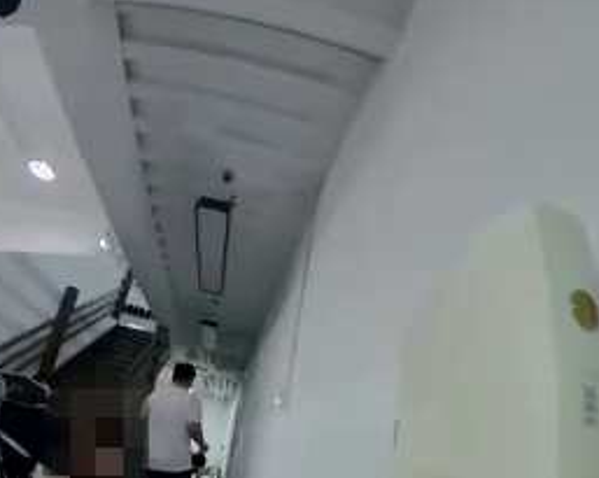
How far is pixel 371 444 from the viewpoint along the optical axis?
586 mm

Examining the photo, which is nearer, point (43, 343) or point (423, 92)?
point (423, 92)

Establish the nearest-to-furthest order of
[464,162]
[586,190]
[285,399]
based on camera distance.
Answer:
[586,190]
[464,162]
[285,399]

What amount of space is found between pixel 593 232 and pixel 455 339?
6.92 inches

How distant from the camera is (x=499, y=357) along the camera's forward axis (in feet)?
0.73

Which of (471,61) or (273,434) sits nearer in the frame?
(471,61)

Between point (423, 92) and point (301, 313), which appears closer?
point (423, 92)

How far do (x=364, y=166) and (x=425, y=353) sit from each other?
1.03m

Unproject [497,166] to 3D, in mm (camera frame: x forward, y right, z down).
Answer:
(484, 282, -115)

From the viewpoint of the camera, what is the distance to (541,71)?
42.9 centimetres

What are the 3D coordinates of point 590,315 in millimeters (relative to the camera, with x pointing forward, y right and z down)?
(190, 193, 39)

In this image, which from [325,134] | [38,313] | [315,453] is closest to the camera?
[315,453]

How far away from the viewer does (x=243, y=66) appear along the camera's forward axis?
167.5 centimetres

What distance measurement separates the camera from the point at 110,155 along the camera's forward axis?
2003mm

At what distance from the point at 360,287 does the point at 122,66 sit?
161.1 cm

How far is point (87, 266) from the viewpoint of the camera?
535.6cm

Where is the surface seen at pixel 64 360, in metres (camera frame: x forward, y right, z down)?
(4.398, -3.505, 1.603)

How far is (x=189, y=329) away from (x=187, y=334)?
112mm

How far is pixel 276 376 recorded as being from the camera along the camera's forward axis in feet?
6.46

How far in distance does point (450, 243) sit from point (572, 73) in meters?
0.30

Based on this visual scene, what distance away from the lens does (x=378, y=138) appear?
1194 mm

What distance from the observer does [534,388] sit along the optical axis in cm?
18.0

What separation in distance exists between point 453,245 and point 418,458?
1.175 feet
